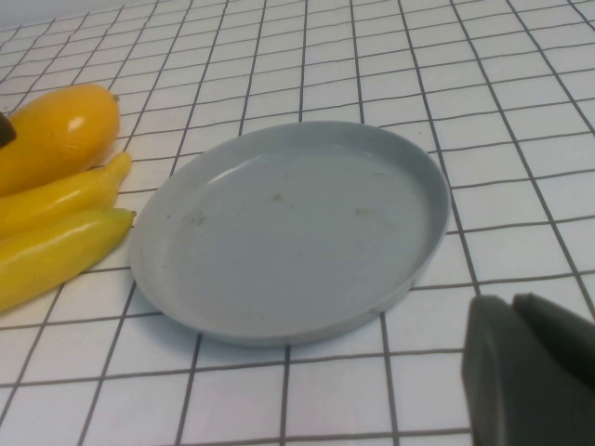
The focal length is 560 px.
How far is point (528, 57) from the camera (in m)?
0.46
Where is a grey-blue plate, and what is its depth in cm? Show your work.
Position in the image: (289, 232)
Edge pixels: (132, 271), (450, 197)
Span in pixels = sqrt((450 - 132)**2 + (271 - 197)**2) = 326 px
Physical span ~ 19.1 cm
Depth = focal length * physical span / span in pixels = 560 * 19.1 / 326 = 32.8 cm
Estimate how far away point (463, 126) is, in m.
0.41
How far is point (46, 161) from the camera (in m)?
0.40
